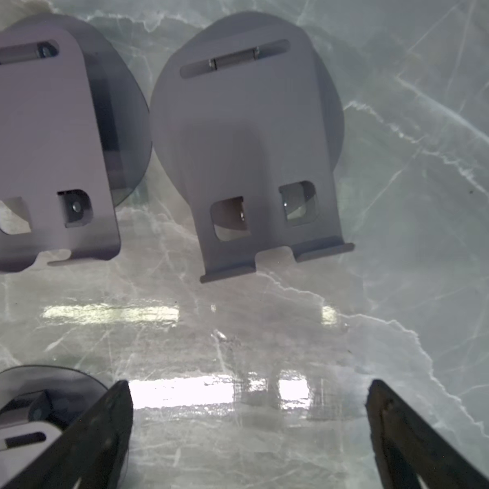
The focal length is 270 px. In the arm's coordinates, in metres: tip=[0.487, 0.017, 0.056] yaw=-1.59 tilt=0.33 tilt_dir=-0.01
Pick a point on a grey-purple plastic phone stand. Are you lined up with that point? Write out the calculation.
Grey-purple plastic phone stand: at (246, 109)
Where the gripper would land: (251, 332)
Gap right in the picture ~ -0.003 m
Gap up in the picture ~ 0.096 m
Picture right, in the arm's axes = (cos(yaw), sin(yaw)) = (cos(-1.59), sin(-1.59)) = (-0.019, -1.000)
Picture up, in the arm's axes = (-sin(yaw), cos(yaw)) = (1.000, -0.019)
Move = gap right * picture right + gap up * picture up = -0.003 * (-0.019, -1.000) + 0.096 * (1.000, -0.019) = (0.096, 0.001) m
Target = tip + move = (0.487, 0.017) + (0.096, 0.001) = (0.583, 0.018) m
Distance to move = sqrt(0.096**2 + 0.001**2) = 0.096 m
Lined up (within 0.02 m)? 0.096 >= 0.02, so no
